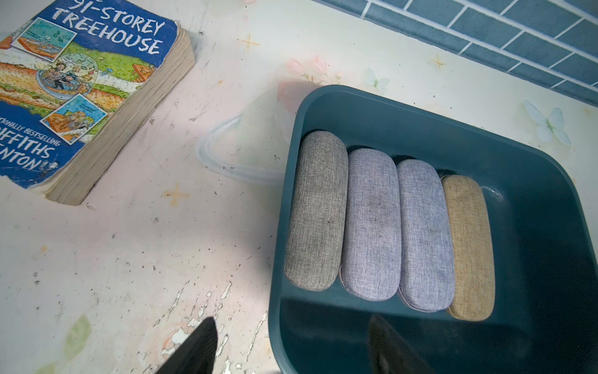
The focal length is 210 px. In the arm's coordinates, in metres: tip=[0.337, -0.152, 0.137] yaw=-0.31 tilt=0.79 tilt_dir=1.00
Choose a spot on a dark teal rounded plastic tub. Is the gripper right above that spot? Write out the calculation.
Dark teal rounded plastic tub: at (538, 333)
Going straight down, the gripper lands at: (273, 297)
Error right in the picture ≈ 0.322 m
Error up in the picture ≈ -0.052 m
Picture right, in the arm's axes = (cos(yaw), sin(yaw)) = (cos(-0.31), sin(-0.31)) = (0.952, -0.305)
Picture up, in the arm's axes = (-sin(yaw), cos(yaw)) = (0.305, 0.952)
Move = error right · picture right + error up · picture up = 0.322 · (0.952, -0.305) + (-0.052) · (0.305, 0.952) = (0.291, -0.148) m
New position = tip + move = (0.337, -0.152) + (0.291, -0.148) = (0.628, -0.300) m
Distance to move = √(0.291² + (-0.148)²) = 0.326 m
Lined up (within 0.02 m)? 0.326 ≥ 0.02, so no
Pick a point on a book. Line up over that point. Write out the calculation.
Book: at (96, 59)
Going straight down, the gripper lands at: (273, 297)
Error right in the picture ≈ -0.172 m
Error up in the picture ≈ 0.201 m
Picture right, in the arm's axes = (cos(yaw), sin(yaw)) = (cos(-0.31), sin(-0.31)) = (0.952, -0.305)
Picture up, in the arm's axes = (-sin(yaw), cos(yaw)) = (0.305, 0.952)
Move = error right · picture right + error up · picture up = -0.172 · (0.952, -0.305) + 0.201 · (0.305, 0.952) = (-0.102, 0.244) m
New position = tip + move = (0.337, -0.152) + (-0.102, 0.244) = (0.235, 0.092) m
Distance to move = √((-0.102)² + 0.244²) = 0.264 m
Lined up to begin with (within 0.02 m)? 0.264 ≥ 0.02, so no
